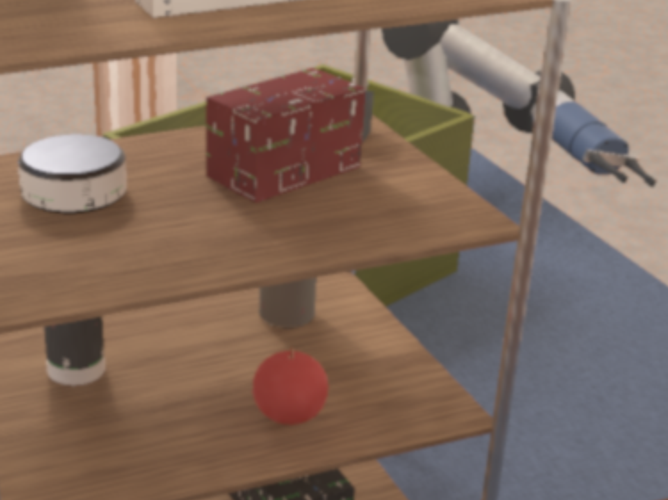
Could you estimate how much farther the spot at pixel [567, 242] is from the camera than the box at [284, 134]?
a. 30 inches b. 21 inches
a
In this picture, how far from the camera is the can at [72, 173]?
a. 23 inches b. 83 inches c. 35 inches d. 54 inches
c
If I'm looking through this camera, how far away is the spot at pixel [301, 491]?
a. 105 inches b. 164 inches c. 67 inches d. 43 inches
d
